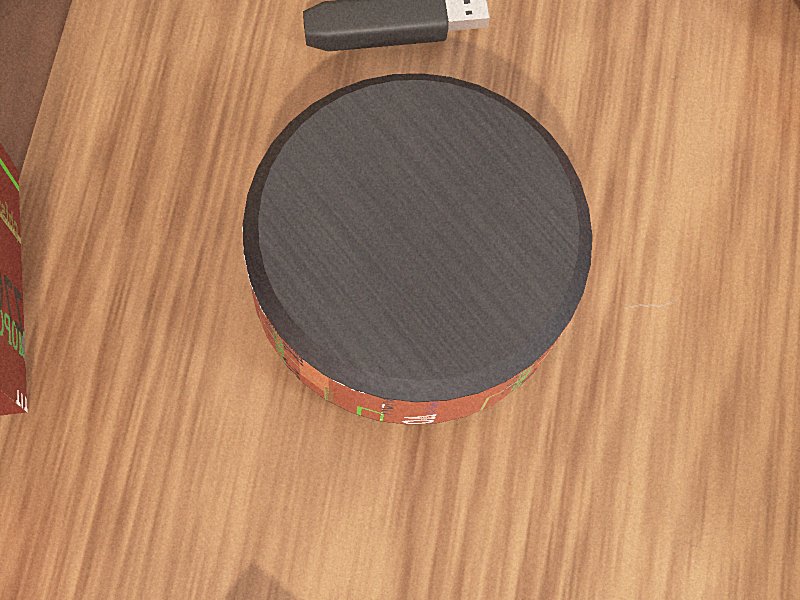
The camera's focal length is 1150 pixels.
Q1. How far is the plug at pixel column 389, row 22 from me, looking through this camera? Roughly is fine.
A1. around 32 centimeters

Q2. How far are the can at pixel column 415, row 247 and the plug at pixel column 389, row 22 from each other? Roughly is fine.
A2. around 8 centimeters

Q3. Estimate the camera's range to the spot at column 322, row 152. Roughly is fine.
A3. around 28 centimeters

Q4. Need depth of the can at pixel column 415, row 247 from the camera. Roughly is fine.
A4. around 27 centimeters

